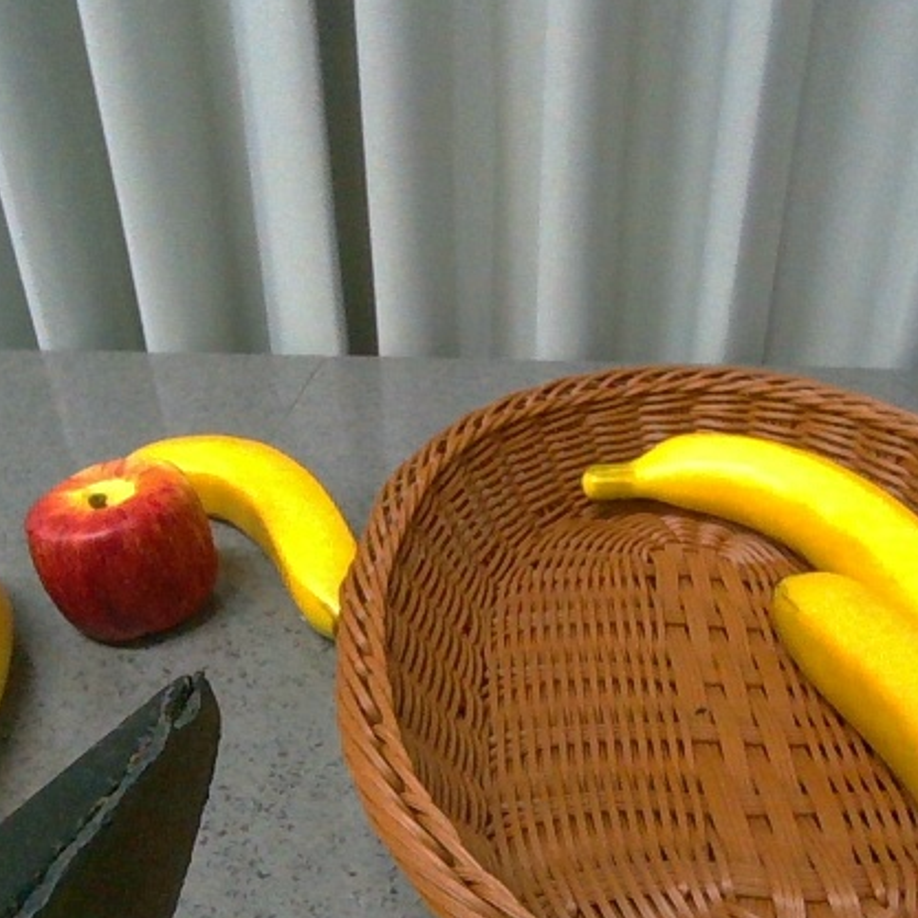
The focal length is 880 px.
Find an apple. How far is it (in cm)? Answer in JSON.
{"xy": [117, 533], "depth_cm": 32.4}
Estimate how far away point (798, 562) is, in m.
0.369
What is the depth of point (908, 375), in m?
0.603
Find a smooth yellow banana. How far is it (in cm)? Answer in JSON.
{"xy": [778, 489], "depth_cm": 36.6}
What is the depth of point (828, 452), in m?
0.390
